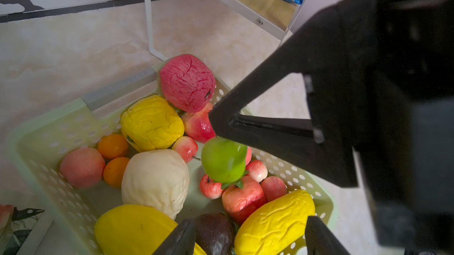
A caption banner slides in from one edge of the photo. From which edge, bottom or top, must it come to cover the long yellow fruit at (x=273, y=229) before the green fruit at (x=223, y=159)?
bottom
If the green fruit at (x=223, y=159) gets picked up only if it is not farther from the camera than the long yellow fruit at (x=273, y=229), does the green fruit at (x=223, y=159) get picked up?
yes
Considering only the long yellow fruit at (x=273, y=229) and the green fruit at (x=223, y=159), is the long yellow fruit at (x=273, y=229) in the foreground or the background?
the background
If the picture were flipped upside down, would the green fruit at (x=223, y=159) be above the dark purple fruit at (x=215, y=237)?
no
